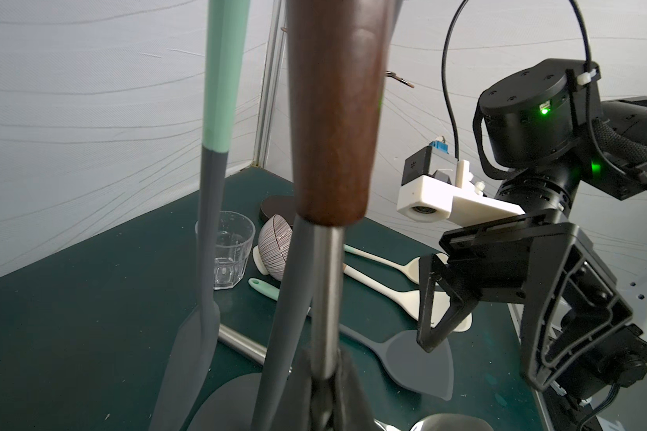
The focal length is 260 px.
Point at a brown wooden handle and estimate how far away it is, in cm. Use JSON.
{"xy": [340, 22], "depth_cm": 4.8}
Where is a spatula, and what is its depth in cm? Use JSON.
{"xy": [418, 370], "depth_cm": 35.2}
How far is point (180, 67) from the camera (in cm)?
45.7
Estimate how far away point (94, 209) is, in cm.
41.4
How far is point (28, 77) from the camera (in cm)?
29.4
